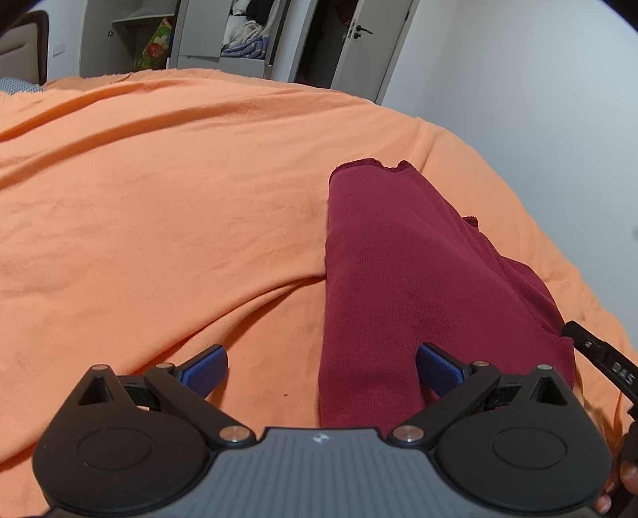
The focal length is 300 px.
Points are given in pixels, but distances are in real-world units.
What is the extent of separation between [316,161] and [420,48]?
268.8cm

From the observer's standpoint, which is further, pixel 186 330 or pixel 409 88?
pixel 409 88

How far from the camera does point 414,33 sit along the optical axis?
6.327 feet

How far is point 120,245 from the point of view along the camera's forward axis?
0.180m

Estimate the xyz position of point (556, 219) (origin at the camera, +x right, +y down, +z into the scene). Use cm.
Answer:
(116.5, -27.6, 113.8)

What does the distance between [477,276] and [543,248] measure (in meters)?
0.336

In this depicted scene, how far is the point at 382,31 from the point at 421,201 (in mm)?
2451

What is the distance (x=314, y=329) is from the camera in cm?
17.4

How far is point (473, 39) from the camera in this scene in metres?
1.564

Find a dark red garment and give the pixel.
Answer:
(407, 275)

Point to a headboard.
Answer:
[24,44]

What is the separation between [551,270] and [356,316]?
0.387 metres

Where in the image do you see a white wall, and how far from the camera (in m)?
[538,100], 1.135 m

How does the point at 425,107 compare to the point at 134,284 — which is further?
the point at 425,107

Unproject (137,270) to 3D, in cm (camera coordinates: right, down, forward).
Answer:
(-12.3, -0.3, 17.0)

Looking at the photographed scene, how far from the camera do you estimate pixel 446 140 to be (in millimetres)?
619

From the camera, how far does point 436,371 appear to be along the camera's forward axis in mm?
116

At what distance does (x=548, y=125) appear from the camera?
110.9cm

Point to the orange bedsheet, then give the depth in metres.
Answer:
(160, 199), 0.225 metres

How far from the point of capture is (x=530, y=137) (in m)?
1.250

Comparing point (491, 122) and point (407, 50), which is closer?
point (491, 122)
